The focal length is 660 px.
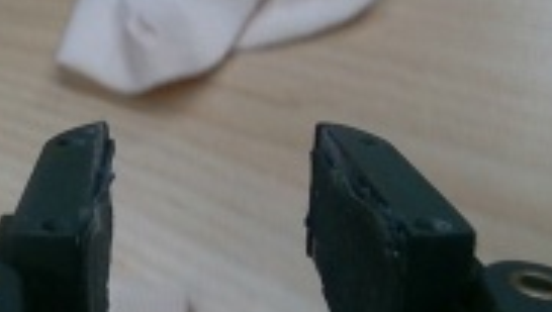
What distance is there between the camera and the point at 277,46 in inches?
9.00

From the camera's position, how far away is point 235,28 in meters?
0.225

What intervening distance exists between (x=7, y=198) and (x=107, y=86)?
0.172 feet

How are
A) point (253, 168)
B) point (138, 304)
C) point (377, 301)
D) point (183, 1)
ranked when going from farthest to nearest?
point (183, 1)
point (253, 168)
point (138, 304)
point (377, 301)

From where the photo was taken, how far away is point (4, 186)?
0.198m

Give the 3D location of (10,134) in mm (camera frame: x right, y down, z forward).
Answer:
(-89, -7, 211)

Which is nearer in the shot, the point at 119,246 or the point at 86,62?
the point at 119,246

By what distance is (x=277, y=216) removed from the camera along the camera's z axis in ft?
0.615

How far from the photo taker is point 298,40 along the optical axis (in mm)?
229

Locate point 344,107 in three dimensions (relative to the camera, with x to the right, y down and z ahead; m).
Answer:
(0.020, -0.015, 0.211)

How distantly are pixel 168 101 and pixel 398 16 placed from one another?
0.276 feet

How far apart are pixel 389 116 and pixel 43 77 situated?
0.391 ft

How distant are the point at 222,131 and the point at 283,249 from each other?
46mm

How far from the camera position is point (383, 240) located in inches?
3.09

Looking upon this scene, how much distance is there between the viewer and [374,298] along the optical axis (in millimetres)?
82

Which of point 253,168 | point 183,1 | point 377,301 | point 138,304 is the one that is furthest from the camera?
point 183,1

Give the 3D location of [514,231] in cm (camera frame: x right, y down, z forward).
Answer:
(5.9, 1.9, 18.2)

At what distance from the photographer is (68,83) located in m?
0.225

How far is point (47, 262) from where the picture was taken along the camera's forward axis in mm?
70

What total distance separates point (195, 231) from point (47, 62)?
95 millimetres

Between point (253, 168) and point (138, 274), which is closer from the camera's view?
point (138, 274)

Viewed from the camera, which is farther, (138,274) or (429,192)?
(138,274)
